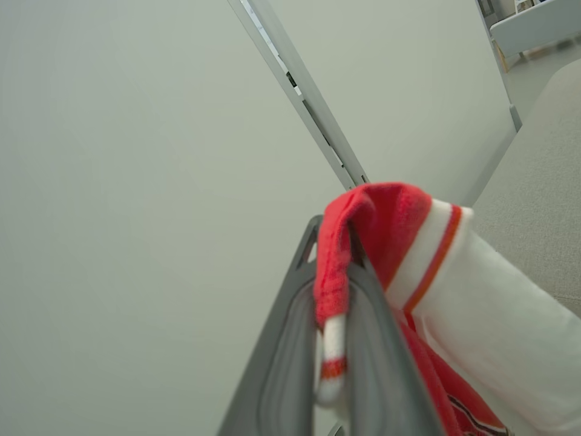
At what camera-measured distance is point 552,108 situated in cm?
72.8

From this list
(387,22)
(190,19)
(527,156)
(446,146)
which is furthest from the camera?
(446,146)

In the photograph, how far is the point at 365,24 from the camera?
2.582ft

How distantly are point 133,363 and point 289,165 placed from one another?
1.627ft

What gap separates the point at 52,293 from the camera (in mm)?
475

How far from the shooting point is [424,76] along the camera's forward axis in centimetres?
90.0

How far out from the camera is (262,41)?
0.641m

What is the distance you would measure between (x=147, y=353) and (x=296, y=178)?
461mm

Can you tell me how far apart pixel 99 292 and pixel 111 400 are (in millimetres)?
193

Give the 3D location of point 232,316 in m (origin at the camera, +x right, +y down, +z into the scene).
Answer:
(-0.119, 0.204, 0.615)

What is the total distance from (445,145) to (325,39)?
1.746 ft

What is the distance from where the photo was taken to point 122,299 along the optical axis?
1.717 feet

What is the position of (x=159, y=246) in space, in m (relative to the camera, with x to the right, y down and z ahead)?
(-0.234, 0.052, 0.551)

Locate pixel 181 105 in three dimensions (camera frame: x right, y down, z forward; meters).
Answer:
(-0.197, -0.206, 0.563)

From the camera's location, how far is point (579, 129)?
0.582 metres

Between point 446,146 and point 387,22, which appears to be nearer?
point 387,22

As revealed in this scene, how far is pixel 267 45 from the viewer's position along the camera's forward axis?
649 millimetres

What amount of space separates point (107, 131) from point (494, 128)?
1.288 m

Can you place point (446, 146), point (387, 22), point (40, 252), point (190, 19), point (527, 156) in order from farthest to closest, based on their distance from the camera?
point (446, 146) > point (387, 22) > point (527, 156) > point (190, 19) > point (40, 252)

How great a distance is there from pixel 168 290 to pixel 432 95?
942 mm

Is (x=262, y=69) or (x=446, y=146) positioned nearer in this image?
(x=262, y=69)

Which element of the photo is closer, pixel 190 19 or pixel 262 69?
pixel 190 19

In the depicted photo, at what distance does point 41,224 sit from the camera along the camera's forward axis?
46.6 cm
